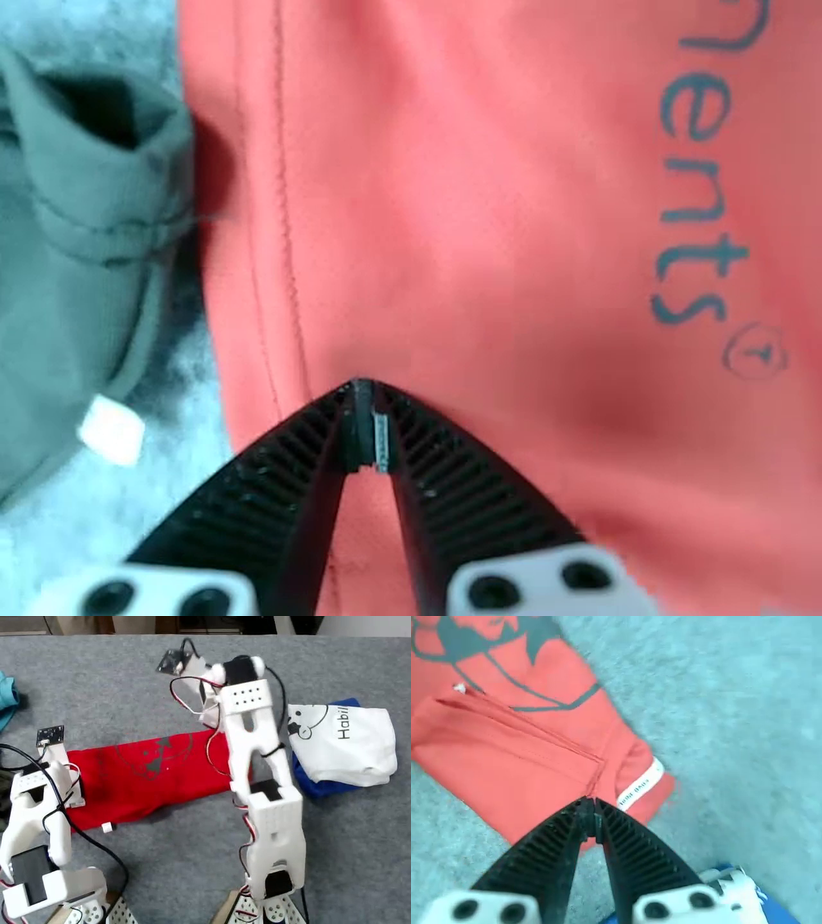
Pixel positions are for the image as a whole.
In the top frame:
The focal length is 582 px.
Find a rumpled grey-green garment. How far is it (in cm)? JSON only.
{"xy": [78, 257], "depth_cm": 8.3}
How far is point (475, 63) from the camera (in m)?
0.101
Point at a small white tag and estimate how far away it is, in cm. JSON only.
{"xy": [110, 430], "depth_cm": 11.7}
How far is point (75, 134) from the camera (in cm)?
7.4
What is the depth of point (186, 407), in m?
0.128
